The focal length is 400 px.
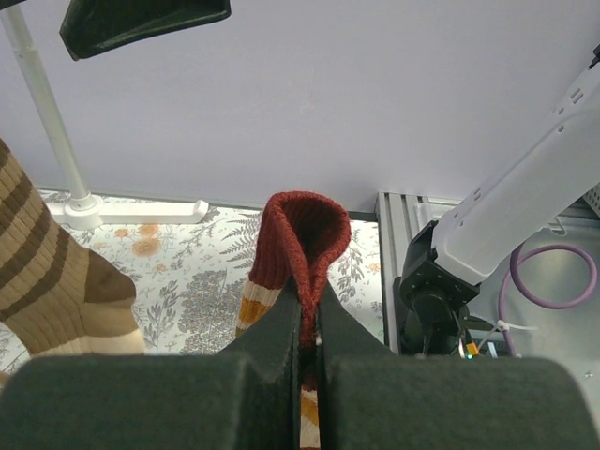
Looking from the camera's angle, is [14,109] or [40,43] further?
[14,109]

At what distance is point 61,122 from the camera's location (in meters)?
0.545

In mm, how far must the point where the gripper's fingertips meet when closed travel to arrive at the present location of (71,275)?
205

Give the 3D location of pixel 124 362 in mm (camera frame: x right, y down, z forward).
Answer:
(-15, 12, 34)

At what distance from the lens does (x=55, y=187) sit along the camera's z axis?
0.760m

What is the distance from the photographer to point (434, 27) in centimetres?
55.3

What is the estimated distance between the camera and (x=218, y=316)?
50.7cm

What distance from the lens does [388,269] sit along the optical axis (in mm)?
578

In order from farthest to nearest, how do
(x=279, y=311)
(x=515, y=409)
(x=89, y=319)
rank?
1. (x=89, y=319)
2. (x=279, y=311)
3. (x=515, y=409)

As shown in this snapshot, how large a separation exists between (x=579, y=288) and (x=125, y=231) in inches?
26.76

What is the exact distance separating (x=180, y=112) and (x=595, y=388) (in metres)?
0.688

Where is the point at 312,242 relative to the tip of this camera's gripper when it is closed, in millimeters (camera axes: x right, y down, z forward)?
(1, -14, 5)

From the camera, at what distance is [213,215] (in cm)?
66.4

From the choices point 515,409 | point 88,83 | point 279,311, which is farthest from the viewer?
point 88,83

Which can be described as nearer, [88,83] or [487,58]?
[487,58]

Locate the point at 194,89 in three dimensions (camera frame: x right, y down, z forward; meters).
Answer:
(-0.165, -0.212, 0.640)

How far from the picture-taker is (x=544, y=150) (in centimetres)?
28.0

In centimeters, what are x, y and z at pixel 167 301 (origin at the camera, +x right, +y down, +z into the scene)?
(-17.0, 9.8, 52.2)

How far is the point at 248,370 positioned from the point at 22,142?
2.796ft

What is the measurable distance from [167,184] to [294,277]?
26.79 inches

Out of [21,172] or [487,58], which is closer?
[21,172]

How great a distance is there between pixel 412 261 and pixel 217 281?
27.2 cm

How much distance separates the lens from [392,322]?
505 millimetres

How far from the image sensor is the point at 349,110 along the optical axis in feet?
2.102

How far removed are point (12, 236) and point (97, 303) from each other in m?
0.079

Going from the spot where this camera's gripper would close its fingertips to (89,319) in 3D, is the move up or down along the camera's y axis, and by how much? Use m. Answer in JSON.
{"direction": "down", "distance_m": 0.047}

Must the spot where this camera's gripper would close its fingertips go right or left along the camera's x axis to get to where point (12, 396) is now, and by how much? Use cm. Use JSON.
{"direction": "left", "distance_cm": 2.7}
